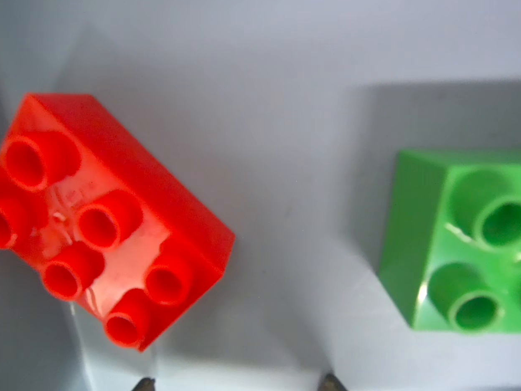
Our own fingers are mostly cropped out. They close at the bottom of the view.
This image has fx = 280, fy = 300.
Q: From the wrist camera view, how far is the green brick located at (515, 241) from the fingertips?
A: Something like 0.083 m.
